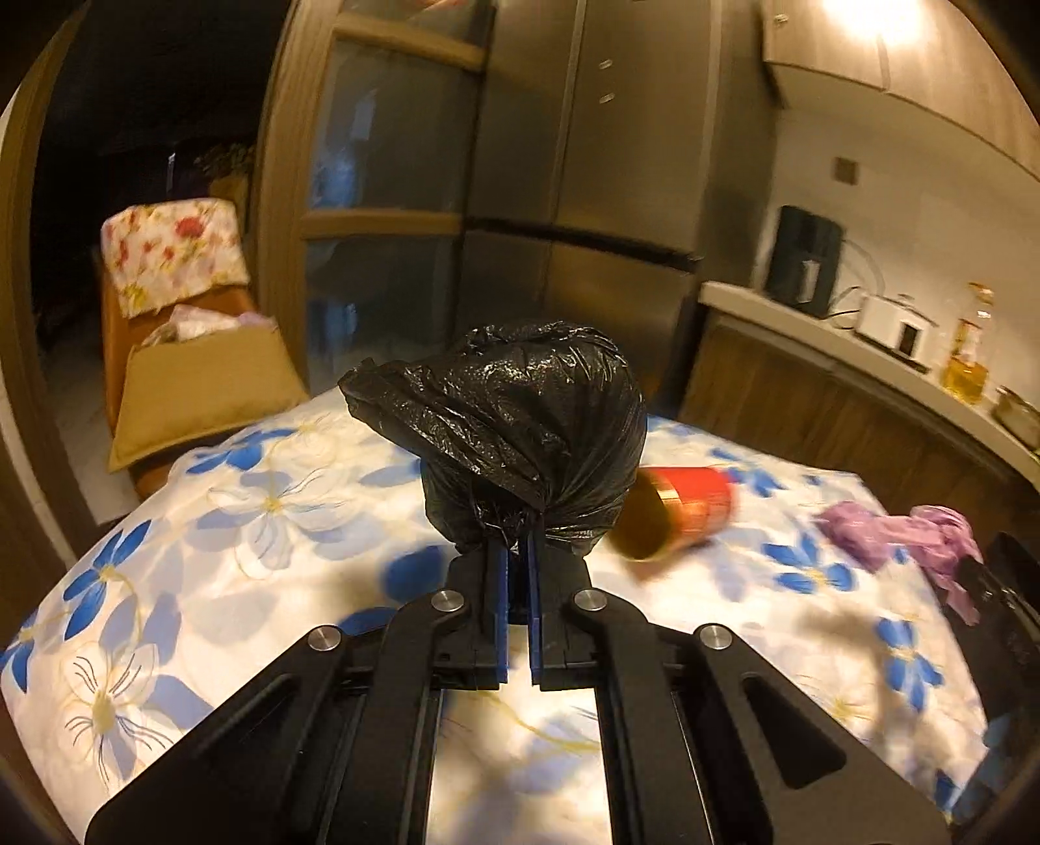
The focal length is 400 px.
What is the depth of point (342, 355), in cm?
112.0
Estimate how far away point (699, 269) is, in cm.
76.5
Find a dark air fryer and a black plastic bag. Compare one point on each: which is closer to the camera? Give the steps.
Dark air fryer: at (806, 253), depth ≈ 82.6 cm
Black plastic bag: at (525, 418), depth ≈ 11.0 cm
Comparison: 11.0 < 82.6
Closer to the camera: black plastic bag
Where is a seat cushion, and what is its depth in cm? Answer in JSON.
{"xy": [218, 383], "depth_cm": 59.2}
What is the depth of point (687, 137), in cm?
60.7
